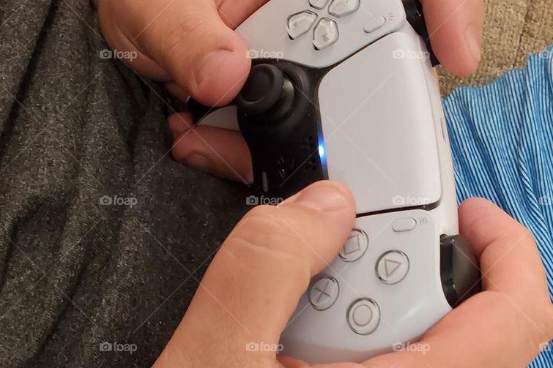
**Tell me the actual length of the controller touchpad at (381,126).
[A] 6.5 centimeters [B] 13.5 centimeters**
[A] 6.5 centimeters

